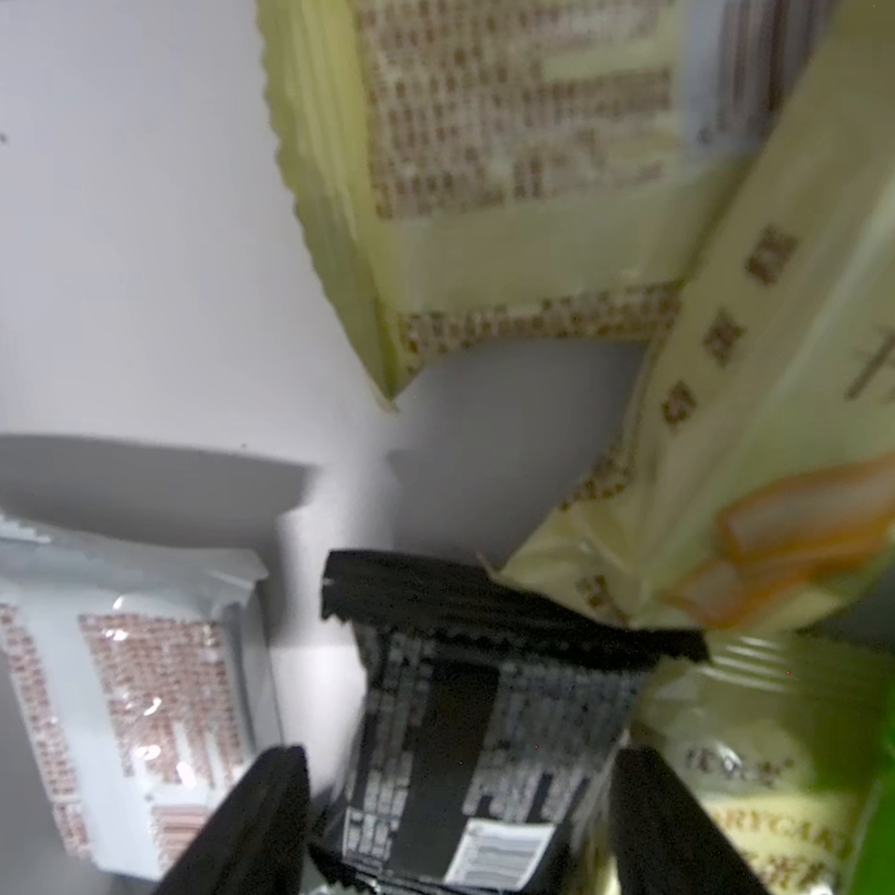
### Which way in the onboard image, up or down, gets the tool pointing at the black packet at (489, 701)?
Should be up.

### Please report the distance between the lens and the black packet at (489, 701).
It's 87 millimetres away.

### Compute the lateral displacement of the black packet at (489, 701) from the center of the fingertips.
It comes to 3 millimetres to the right.

